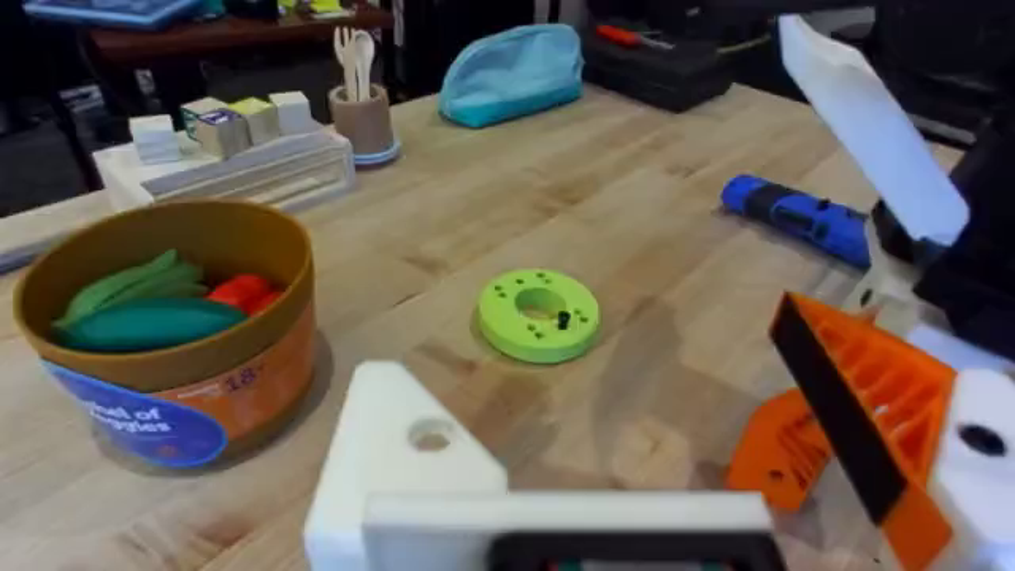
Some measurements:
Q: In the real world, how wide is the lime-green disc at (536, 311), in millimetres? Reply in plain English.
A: About 86 mm across.
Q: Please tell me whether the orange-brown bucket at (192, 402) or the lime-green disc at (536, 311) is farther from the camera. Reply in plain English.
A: That would be the lime-green disc.
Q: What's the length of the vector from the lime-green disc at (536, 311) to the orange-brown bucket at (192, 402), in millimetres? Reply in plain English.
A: roughly 241 mm
